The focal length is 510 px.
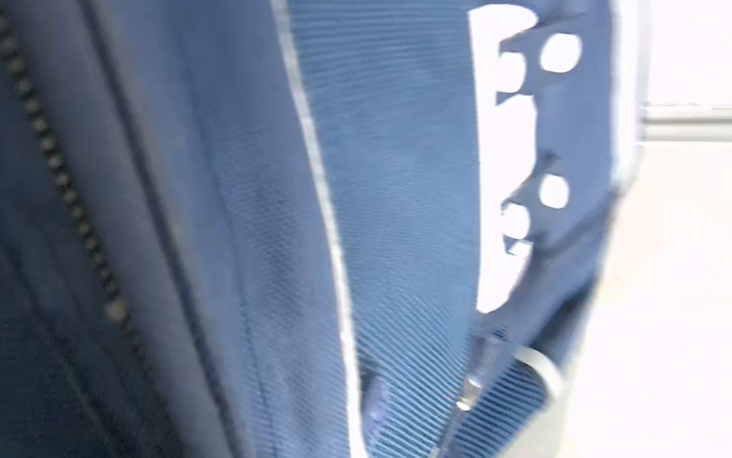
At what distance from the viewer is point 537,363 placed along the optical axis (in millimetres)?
271

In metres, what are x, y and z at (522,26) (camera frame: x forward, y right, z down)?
(0.194, 0.051, -0.064)

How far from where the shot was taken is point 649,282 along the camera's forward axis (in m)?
0.684

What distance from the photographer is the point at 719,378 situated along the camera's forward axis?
62.5 cm

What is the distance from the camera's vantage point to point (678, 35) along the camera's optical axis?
1.861 ft

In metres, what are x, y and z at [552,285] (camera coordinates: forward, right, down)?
(0.274, 0.088, 0.027)

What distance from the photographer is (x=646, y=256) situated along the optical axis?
69.3cm

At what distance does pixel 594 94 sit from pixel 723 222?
504mm

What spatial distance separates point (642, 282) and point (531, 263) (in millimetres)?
505

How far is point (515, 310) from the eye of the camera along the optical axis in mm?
249

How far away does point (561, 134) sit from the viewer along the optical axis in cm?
24.6

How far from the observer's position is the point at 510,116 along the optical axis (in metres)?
0.207

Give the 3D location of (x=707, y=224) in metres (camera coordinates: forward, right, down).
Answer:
(0.673, 0.376, 0.000)

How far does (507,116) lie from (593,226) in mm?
116

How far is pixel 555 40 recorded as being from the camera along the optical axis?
0.704 ft

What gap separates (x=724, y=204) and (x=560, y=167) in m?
0.522
